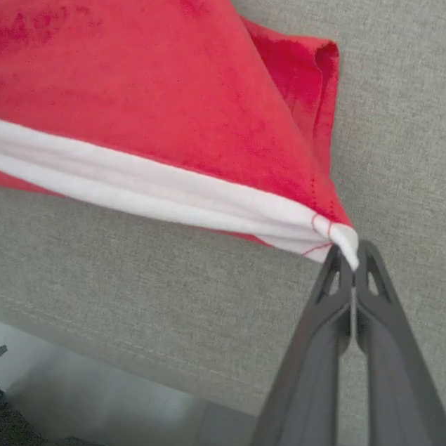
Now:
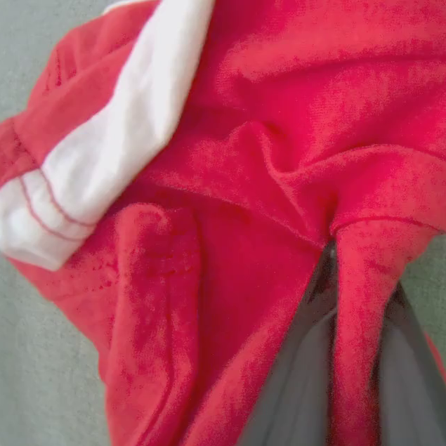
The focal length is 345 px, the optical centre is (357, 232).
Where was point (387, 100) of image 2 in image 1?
out of view
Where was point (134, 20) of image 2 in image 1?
out of view
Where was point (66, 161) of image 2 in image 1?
out of view
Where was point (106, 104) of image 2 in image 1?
out of view
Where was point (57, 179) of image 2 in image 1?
out of view
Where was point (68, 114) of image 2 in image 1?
out of view
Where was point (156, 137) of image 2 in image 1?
out of view
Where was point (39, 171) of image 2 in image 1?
out of view
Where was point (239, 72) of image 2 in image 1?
out of view
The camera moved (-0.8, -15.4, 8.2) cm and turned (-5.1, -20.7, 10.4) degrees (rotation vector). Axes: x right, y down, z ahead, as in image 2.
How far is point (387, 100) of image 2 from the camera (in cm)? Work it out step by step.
Match in image 1: out of view, so can't triangulate
Depth by eye ≈ 8.6 cm
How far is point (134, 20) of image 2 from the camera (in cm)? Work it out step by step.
Match in image 1: out of view, so can't triangulate
Depth by eye ≈ 10.0 cm
